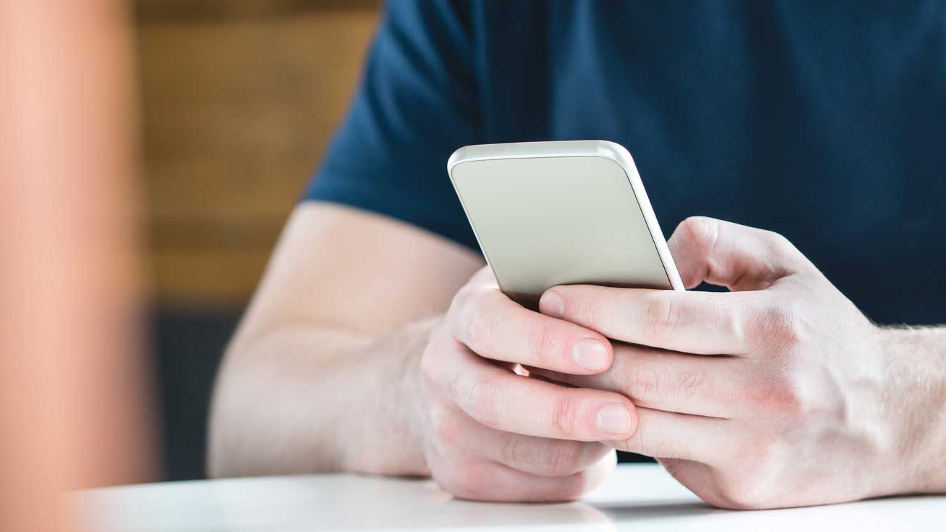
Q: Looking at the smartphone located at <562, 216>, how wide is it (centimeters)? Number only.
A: 7
